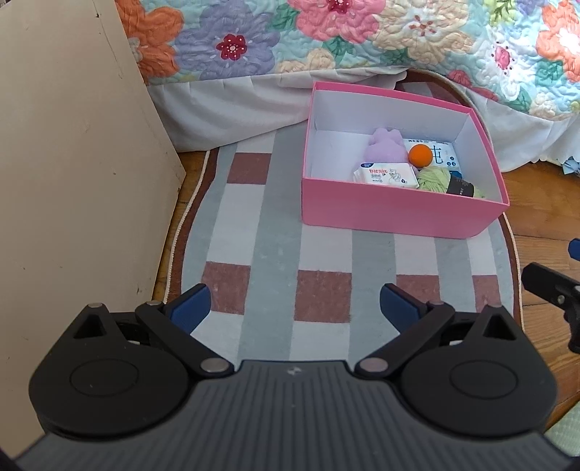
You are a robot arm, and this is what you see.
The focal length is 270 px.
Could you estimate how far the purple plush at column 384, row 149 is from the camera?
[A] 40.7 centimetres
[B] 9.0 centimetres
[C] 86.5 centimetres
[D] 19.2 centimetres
A
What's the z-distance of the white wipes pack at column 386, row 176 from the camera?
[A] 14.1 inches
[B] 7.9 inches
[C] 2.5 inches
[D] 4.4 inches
A
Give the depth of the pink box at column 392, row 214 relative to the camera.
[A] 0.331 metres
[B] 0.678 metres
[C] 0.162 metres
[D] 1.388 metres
A
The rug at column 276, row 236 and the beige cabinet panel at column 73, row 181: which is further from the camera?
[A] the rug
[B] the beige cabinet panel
A
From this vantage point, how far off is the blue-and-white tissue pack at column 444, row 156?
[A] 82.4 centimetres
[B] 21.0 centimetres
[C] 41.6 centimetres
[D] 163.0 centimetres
C
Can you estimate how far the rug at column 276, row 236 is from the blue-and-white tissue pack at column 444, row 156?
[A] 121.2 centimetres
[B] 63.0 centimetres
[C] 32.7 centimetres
C
